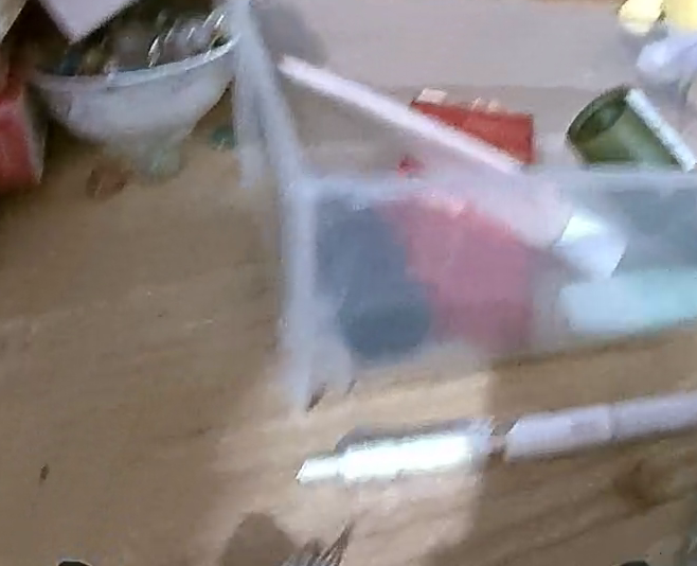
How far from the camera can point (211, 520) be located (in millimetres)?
160

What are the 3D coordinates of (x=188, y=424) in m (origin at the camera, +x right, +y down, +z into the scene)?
(-0.047, 0.041, 0.184)

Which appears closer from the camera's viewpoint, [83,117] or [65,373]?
[65,373]

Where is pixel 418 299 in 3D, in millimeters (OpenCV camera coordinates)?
(19, 4, 174)

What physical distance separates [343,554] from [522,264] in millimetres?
91

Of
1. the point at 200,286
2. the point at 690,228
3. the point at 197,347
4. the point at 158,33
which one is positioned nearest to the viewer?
the point at 690,228

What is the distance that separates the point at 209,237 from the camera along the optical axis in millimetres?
252

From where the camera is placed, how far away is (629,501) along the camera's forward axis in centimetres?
16.8

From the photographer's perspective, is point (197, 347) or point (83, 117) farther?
point (83, 117)

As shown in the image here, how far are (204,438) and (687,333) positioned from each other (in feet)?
0.585

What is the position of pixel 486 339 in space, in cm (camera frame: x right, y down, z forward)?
(4.2, 1.7, 19.6)

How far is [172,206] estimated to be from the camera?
26.9 cm

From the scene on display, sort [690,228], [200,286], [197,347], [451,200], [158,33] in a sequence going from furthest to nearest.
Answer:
[158,33] → [200,286] → [197,347] → [690,228] → [451,200]

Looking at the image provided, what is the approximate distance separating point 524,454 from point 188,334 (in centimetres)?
11.4

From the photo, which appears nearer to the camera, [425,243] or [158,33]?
[425,243]

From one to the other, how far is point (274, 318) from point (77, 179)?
0.135 meters

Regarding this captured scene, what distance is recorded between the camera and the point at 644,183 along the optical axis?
16.0cm

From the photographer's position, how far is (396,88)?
298mm

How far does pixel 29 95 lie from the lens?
9.91 inches

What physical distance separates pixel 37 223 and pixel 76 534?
15.4 centimetres

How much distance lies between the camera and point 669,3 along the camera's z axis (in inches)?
14.75

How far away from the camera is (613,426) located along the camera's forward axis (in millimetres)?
180

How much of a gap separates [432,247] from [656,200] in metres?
0.066
